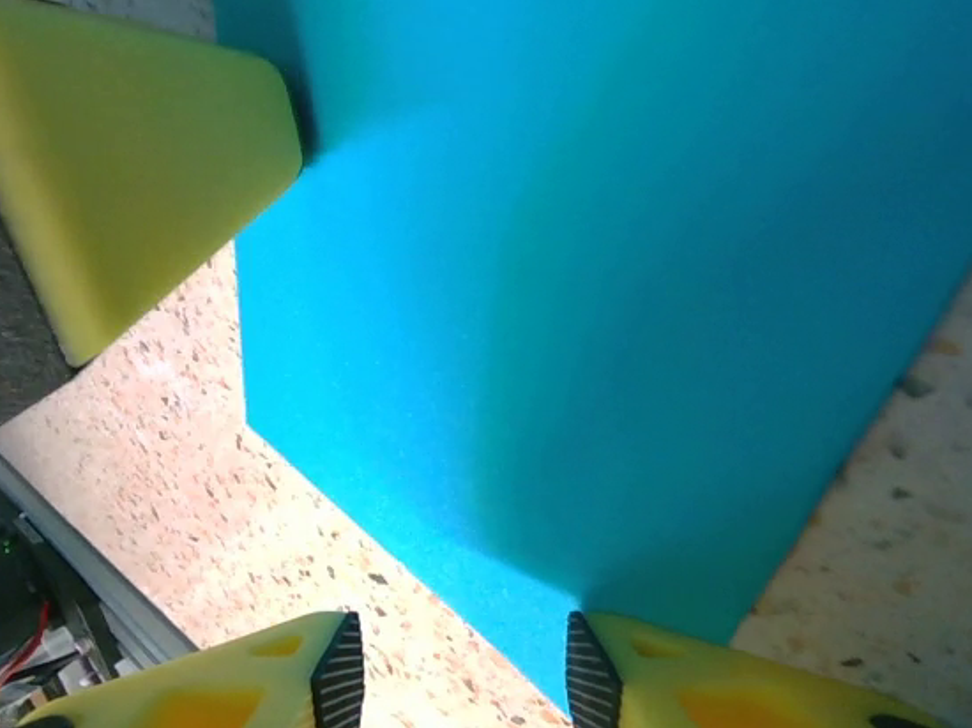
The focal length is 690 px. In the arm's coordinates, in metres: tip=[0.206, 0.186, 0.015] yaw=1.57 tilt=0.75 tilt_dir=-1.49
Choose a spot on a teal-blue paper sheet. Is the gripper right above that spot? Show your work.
Teal-blue paper sheet: at (624, 230)
Where the gripper would land: (517, 600)
Offset right in the image ~ 0.011 m
Offset up in the image ~ 0.056 m
Image right, in the arm's axes = (cos(yaw), sin(yaw)) = (cos(1.57), sin(1.57)) = (0.001, 1.000)
Image up, in the arm's axes = (-sin(yaw), cos(yaw)) = (-1.000, 0.001)
Move = offset right * image right + offset up * image up = 0.011 * (0.001, 1.000) + 0.056 * (-1.000, 0.001) = (-0.056, 0.011) m
Goal = tip + move = (0.206, 0.186) + (-0.056, 0.011) = (0.150, 0.197) m
Distance to move = sqrt((-0.056)**2 + 0.011**2) = 0.057 m
Lined up (within 0.02 m)? 0.057 >= 0.02, so no
